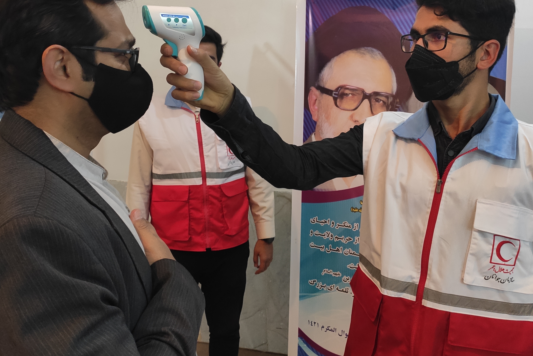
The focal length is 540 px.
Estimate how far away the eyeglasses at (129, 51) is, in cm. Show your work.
Opposite edges: (71, 47), (139, 51)
Physical size ≈ 10.1 cm
Size in the image = √((139 − 71)² + (51 − 47)²) = 68 px
Depth = focal length × physical size ÷ size in the image = 540 × 10.1 ÷ 68 = 80.2 cm
